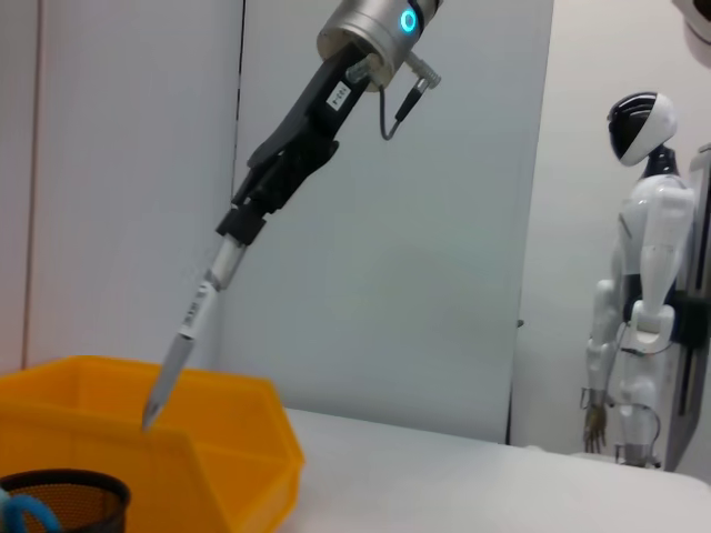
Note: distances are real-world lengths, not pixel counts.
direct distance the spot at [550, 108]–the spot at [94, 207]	2.338 metres
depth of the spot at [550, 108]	2.650 metres
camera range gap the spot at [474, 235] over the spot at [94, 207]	0.226 metres
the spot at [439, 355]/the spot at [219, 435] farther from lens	the spot at [439, 355]
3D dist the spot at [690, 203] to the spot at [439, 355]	1.332 metres
